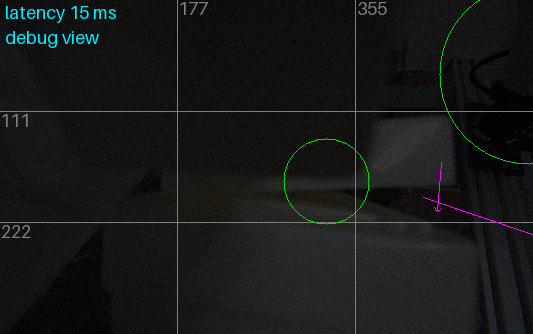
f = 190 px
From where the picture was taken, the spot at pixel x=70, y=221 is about 42.4 cm away.
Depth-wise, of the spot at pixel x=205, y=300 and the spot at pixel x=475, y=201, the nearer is the spot at pixel x=205, y=300.
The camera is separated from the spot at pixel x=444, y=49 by 58.8 cm.
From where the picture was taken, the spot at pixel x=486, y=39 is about 53.7 cm away.
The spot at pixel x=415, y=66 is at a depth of 64.7 cm.
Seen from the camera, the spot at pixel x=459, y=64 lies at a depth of 57.6 cm.
